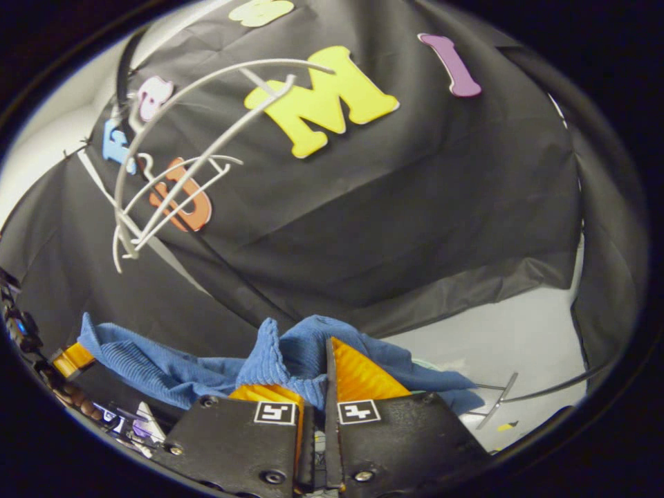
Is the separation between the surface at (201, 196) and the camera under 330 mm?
Nope
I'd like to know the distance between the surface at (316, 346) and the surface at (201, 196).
749 mm
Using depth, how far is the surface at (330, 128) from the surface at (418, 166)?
281 mm
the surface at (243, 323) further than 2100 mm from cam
Nope
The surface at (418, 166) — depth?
588 mm
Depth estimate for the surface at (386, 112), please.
468 mm
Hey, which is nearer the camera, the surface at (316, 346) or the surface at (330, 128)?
The surface at (316, 346)
